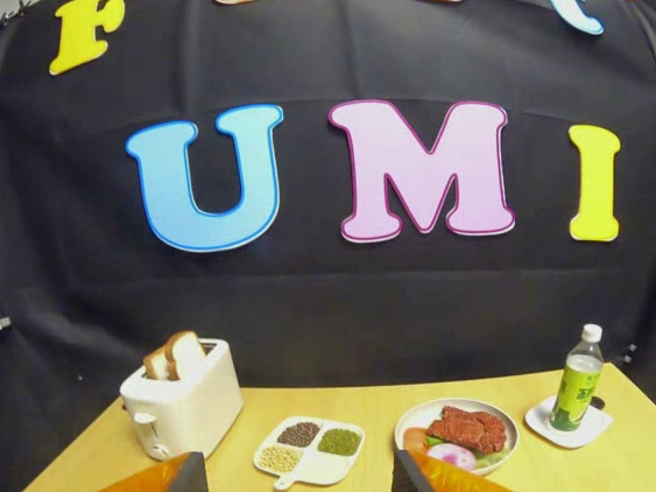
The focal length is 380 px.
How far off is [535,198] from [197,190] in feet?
2.190

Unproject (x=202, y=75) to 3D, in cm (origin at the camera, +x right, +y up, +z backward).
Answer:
(-23.7, 40.3, -66.6)

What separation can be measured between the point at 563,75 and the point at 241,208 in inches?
30.58

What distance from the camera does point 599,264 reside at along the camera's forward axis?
70.8 cm

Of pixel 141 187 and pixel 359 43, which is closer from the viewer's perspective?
pixel 359 43

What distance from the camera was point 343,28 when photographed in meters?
0.641

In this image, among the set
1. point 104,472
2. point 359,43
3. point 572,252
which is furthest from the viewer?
point 572,252

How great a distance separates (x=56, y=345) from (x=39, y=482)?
1.539ft

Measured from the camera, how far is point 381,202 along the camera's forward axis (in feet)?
2.310

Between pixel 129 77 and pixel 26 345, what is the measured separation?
0.795 metres

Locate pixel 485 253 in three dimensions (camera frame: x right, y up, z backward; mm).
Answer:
(312, -7, -716)

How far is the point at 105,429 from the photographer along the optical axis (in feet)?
1.916

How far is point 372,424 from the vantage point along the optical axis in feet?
1.958

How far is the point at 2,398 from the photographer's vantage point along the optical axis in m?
0.615

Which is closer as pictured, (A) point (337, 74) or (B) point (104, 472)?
(B) point (104, 472)

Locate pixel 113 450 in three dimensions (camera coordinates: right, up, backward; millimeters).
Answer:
(-387, -407, -511)

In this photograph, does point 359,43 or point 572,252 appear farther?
point 572,252

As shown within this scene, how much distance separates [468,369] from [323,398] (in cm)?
33.1

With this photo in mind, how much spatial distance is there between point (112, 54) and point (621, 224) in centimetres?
121.4

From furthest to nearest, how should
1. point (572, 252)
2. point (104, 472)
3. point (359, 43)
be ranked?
point (572, 252) → point (359, 43) → point (104, 472)

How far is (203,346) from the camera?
659mm

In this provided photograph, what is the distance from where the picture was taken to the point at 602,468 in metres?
0.362

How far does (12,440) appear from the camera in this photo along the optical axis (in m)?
0.583
